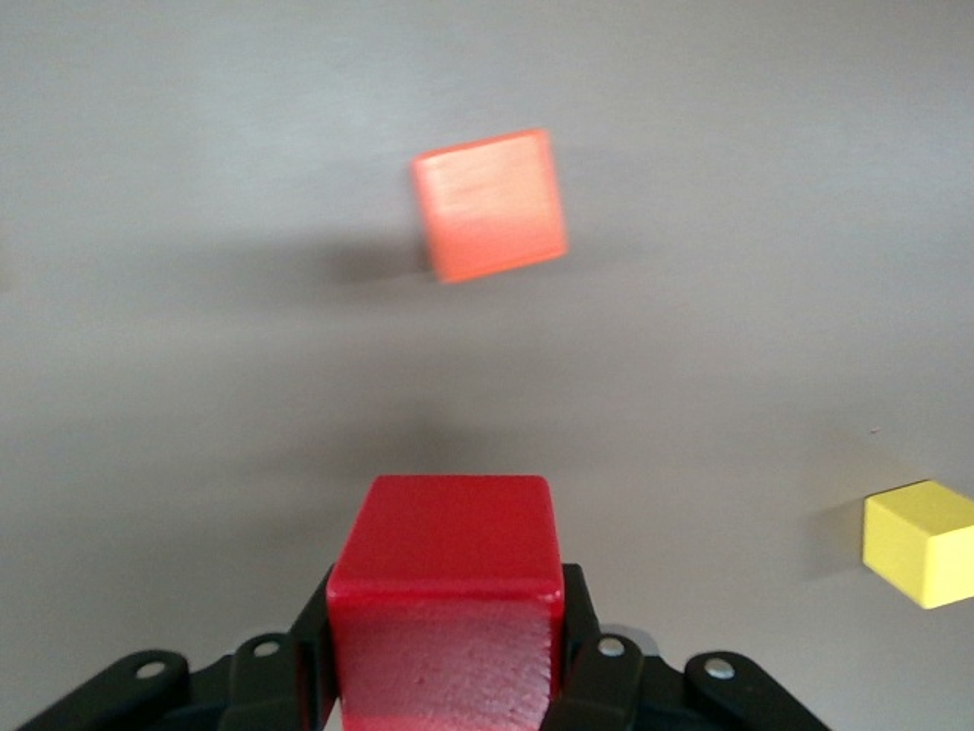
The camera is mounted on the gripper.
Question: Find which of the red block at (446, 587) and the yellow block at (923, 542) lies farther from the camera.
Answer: yellow block

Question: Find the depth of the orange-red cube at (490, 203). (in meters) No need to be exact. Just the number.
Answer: 0.23

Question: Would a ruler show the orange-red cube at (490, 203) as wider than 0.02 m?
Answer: yes

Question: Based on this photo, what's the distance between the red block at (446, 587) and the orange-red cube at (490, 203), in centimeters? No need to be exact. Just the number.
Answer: 15

